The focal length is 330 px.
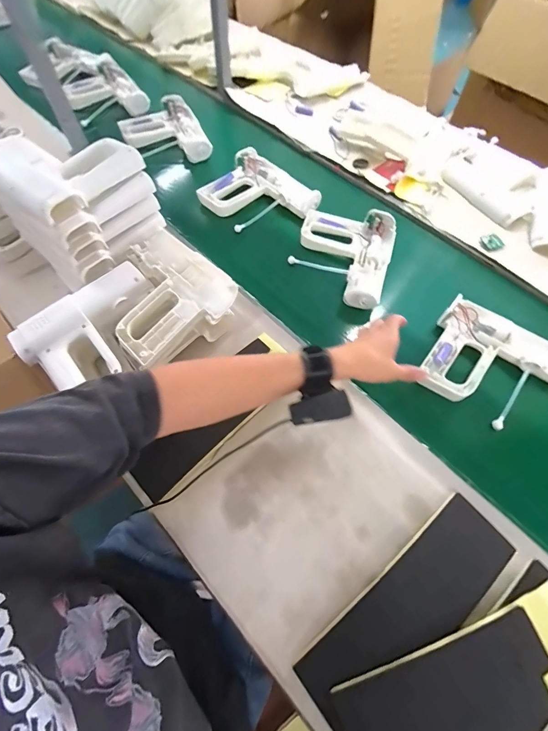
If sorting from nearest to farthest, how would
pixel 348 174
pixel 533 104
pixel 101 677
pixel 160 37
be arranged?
pixel 101 677 → pixel 348 174 → pixel 160 37 → pixel 533 104

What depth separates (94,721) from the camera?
0.27m

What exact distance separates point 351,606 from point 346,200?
82.8cm

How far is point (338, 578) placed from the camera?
411 millimetres

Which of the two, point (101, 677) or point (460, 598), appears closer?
point (101, 677)

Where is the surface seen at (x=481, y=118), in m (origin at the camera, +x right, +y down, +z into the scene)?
(0.747, -0.885, 1.208)

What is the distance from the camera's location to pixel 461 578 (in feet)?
1.32

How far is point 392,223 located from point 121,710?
79.9cm

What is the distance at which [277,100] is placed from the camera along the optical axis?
91.9 cm

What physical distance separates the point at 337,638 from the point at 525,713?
0.20 metres

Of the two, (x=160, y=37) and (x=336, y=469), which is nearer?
(x=336, y=469)

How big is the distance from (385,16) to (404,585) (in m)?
1.66

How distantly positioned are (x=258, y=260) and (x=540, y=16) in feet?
3.84

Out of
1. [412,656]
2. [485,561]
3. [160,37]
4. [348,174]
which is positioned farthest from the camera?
[160,37]

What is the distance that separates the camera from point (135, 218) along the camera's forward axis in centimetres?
56.1

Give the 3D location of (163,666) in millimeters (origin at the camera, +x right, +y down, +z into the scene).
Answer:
(-128, 349, 377)

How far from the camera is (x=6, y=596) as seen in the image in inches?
10.27

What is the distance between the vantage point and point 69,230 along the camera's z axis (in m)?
0.49

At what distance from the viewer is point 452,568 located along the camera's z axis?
40.8 centimetres

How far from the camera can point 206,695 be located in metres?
0.41

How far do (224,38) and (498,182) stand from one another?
74.6 centimetres

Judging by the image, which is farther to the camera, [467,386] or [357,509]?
[467,386]

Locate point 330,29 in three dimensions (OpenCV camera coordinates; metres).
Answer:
(0.254, -1.513, 1.521)
